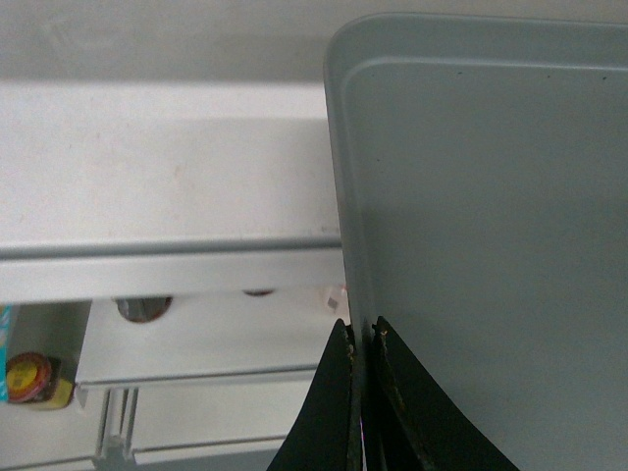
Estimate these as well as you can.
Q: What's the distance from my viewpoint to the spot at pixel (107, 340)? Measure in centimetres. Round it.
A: Somewhere near 48 centimetres.
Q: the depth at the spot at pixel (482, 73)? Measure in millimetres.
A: 165 millimetres, roughly.
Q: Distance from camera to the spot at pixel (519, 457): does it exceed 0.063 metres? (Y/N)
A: Y
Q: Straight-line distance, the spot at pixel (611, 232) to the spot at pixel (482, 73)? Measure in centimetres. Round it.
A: About 8 centimetres apart.
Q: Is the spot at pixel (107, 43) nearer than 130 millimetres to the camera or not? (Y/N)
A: N
